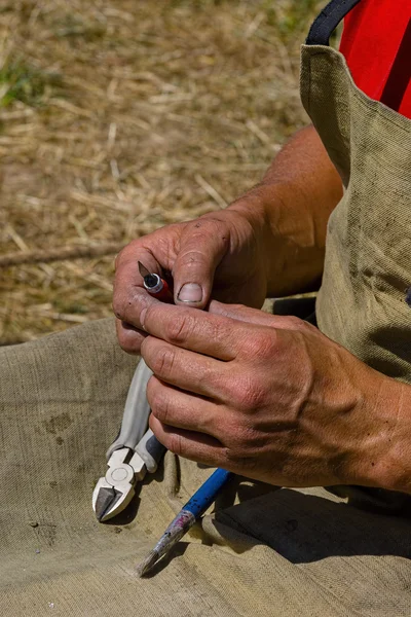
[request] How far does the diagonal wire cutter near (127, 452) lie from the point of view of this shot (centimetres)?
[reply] 74.4 cm
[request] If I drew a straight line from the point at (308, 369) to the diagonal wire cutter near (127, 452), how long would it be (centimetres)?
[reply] 15.6 cm
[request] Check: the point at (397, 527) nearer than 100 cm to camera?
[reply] Yep
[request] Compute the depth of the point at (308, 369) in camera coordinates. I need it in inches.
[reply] 24.8 in
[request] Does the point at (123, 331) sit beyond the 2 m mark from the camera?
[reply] Nope
